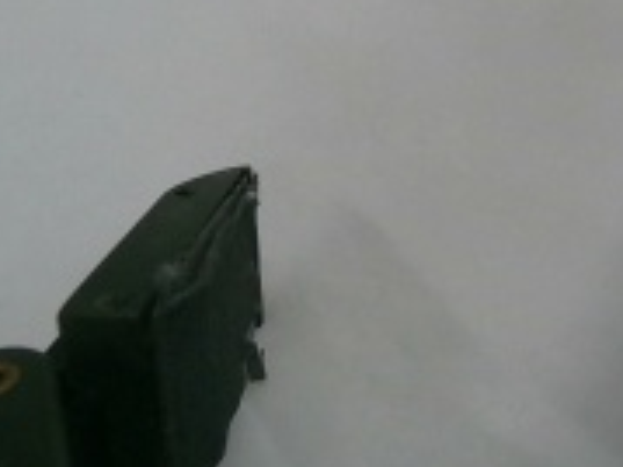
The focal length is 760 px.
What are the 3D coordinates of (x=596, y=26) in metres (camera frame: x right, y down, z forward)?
(0.050, -0.036, 0.125)

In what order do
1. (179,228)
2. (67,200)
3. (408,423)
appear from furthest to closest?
1. (67,200)
2. (408,423)
3. (179,228)

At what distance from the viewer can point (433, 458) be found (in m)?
0.100

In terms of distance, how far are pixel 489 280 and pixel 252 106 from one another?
49mm

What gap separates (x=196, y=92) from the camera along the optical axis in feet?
0.430

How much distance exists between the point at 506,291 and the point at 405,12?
0.181 feet

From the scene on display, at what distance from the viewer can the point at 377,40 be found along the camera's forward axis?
0.131 meters

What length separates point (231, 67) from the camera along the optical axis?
0.133 meters

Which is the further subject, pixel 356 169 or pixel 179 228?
pixel 356 169

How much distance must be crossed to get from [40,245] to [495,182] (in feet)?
0.230

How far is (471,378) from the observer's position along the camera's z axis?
0.103m

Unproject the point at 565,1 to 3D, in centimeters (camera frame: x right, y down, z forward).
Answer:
(4.6, -4.2, 12.9)

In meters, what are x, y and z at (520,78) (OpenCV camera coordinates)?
(0.035, -0.026, 0.123)

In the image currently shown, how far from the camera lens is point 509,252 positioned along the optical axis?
0.110 meters

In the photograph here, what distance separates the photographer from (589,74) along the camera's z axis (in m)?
0.121

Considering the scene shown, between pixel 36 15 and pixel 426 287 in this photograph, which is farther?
pixel 36 15

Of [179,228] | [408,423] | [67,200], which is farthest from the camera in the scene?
[67,200]

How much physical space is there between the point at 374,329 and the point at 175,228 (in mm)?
39

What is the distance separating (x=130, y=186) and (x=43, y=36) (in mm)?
37

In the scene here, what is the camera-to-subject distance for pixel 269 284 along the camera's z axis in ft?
0.375

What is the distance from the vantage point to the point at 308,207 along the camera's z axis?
0.119 m

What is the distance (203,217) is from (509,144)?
0.058 meters

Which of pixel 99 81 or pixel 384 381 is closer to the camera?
pixel 384 381
